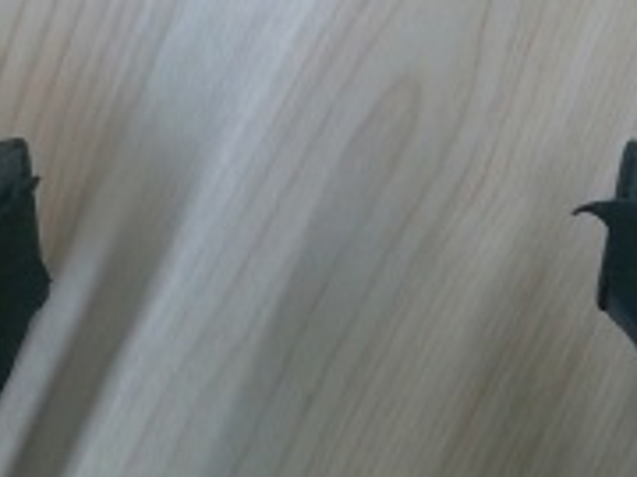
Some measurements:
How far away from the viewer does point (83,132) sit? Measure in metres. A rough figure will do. Looks like 0.15 m.
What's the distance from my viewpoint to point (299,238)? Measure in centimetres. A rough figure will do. Roughly 14 cm.
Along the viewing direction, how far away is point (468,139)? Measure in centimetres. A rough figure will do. 13 cm or so.
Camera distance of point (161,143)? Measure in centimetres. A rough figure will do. Looks like 14 cm.
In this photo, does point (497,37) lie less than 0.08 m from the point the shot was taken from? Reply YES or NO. NO.
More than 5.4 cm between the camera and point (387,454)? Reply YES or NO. YES.
